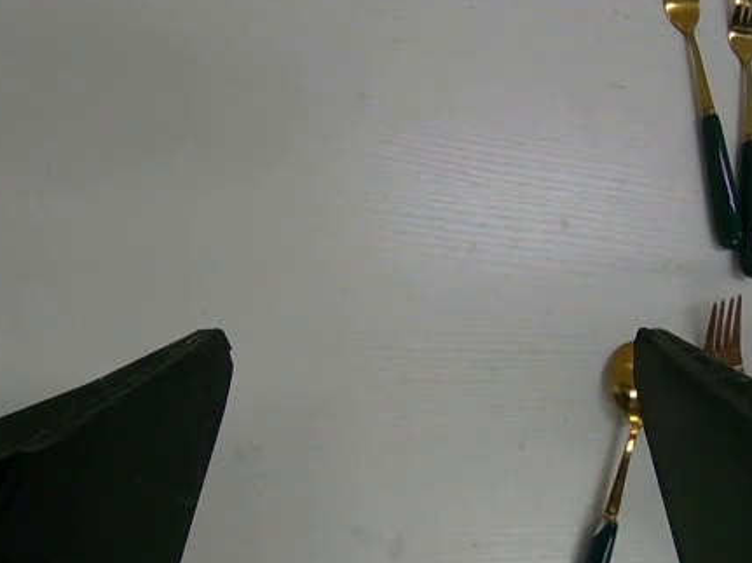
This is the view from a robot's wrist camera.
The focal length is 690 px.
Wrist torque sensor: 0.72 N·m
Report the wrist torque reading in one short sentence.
The wrist torque reading is 0.72 N·m.

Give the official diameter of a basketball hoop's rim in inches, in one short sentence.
A basketball hoop's rim is 18 inches in diameter.

Do you know how far the fingertips are from the gold spoon at pixel (615, 497)?
Roughly 27.5 centimeters.

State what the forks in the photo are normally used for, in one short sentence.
Forks are normally used for picking up and eating food.

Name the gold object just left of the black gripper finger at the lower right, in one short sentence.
It is a spoon.

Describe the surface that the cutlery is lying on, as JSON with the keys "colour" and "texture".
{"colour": "pale grey", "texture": "faint wood grain"}

